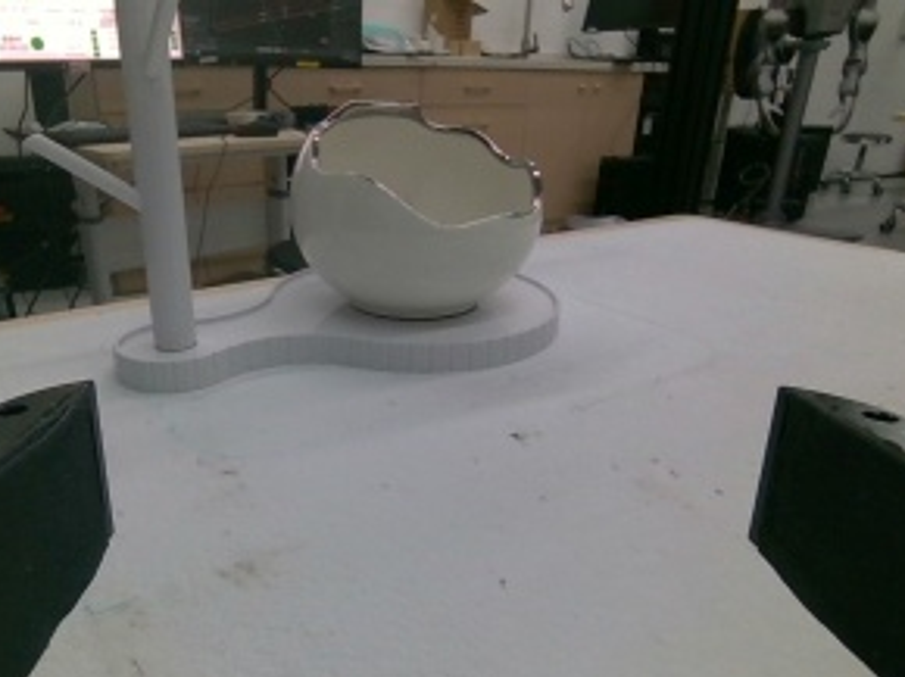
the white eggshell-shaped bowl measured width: 12.4 cm.
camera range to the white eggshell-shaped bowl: 32.4 cm.
